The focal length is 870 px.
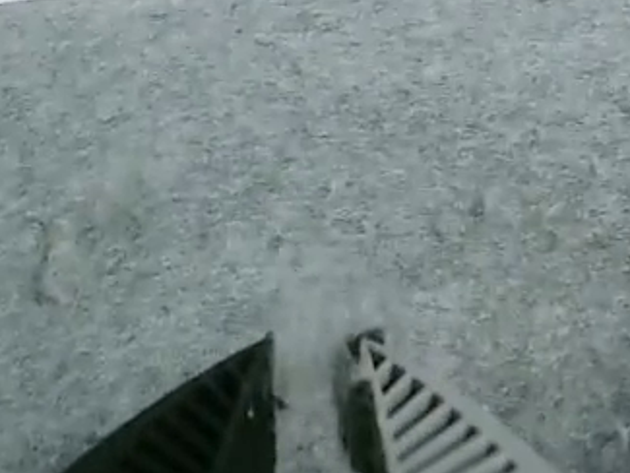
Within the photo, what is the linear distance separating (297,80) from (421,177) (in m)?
0.083

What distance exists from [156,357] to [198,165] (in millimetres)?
91

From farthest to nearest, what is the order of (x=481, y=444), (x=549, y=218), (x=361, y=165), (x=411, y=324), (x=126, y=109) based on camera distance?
(x=126, y=109) → (x=361, y=165) → (x=549, y=218) → (x=411, y=324) → (x=481, y=444)

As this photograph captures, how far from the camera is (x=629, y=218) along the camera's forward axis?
0.280 metres

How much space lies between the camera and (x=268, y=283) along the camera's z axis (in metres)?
0.277

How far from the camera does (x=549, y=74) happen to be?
1.131 ft

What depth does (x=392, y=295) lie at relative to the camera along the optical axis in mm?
267

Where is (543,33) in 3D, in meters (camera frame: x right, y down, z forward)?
(0.096, -0.085, 0.366)

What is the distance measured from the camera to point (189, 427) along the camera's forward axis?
0.362 feet

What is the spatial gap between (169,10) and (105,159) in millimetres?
113

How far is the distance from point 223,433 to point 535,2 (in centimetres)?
32.3

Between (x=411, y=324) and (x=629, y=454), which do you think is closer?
(x=629, y=454)

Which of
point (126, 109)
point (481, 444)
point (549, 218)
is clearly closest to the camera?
point (481, 444)

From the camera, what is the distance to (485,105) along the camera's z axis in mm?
334

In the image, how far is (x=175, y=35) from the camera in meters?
0.399

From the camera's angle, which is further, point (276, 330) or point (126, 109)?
point (126, 109)

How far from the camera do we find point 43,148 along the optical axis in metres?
0.346

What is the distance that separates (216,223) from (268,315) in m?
0.048

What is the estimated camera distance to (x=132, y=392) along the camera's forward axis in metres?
0.251

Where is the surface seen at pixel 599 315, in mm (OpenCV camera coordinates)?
(82, 23, 252)

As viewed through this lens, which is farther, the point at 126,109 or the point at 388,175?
the point at 126,109

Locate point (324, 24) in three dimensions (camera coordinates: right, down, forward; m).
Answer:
(0.004, -0.096, 0.393)
